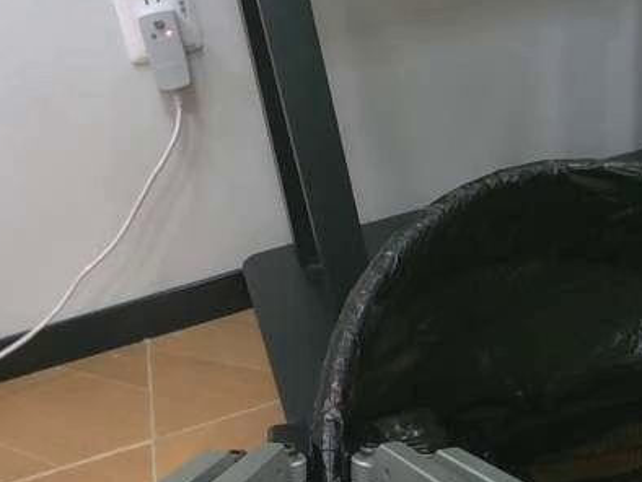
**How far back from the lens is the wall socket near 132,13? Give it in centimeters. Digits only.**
73.6

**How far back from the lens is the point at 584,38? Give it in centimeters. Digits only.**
90.2

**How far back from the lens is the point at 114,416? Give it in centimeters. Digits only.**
72.2

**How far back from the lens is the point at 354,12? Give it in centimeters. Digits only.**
81.0

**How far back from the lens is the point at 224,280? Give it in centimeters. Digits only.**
87.7

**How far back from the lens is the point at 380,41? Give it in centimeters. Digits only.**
83.1

